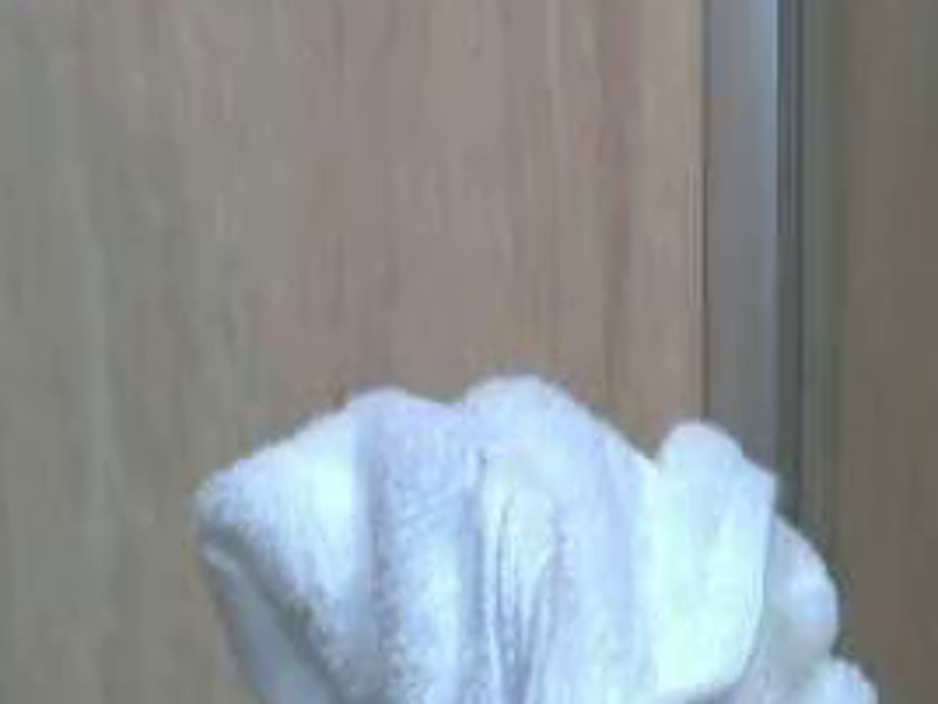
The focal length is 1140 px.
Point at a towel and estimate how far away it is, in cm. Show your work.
Position in the image: (474, 586)
Opposite edges: (241, 669), (835, 632)
Apparent size = √((835 − 241)² + (669 − 632)²) = 595 px
True size ≈ 11.3 cm
Distance from the camera = focal length × true size / apparent size = 1140 × 11.3 / 595 = 21.7 cm
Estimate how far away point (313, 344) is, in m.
0.40
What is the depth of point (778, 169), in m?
0.58
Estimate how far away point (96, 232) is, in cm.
33.5
